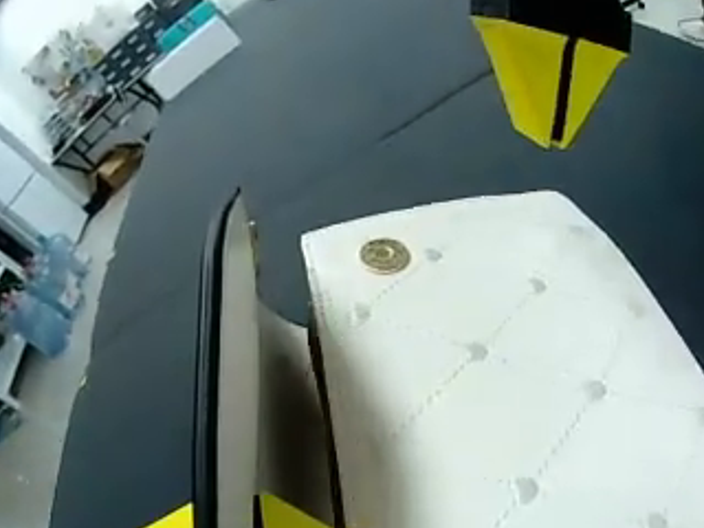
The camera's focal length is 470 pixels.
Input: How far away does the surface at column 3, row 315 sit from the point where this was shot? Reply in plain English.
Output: The camera is separated from the surface at column 3, row 315 by 269cm.
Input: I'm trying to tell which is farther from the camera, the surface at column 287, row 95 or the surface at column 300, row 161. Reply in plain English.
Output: Ranking the surface at column 287, row 95 and the surface at column 300, row 161 by depth, the farther comes out as the surface at column 287, row 95.
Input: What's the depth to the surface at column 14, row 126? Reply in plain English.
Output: The camera's distance to the surface at column 14, row 126 comes out to 432cm.
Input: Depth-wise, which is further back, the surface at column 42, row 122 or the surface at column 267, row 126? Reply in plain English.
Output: Given the surface at column 42, row 122 and the surface at column 267, row 126, the farther one from the lens is the surface at column 42, row 122.
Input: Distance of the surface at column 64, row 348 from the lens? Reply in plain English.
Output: Measured from the camera, the surface at column 64, row 348 is 282cm away.
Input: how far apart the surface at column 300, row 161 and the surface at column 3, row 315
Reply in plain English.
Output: A straight line from the surface at column 300, row 161 to the surface at column 3, row 315 would be 332cm long.
